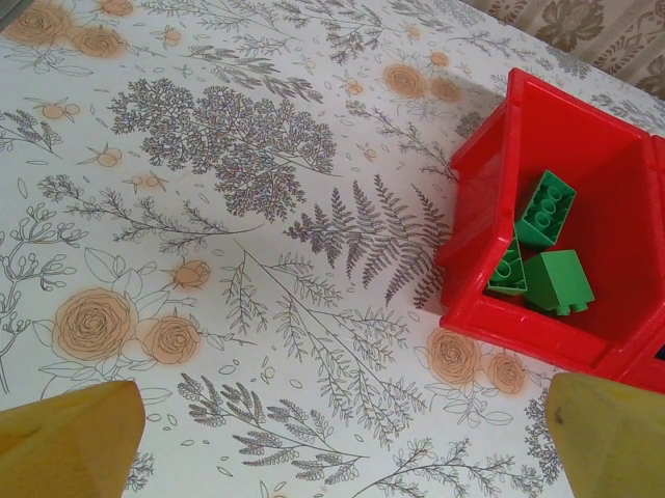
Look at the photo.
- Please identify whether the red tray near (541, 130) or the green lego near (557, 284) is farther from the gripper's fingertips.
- the red tray
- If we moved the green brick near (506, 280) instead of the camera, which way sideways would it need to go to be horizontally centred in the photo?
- left
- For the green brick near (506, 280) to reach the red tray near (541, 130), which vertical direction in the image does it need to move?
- up
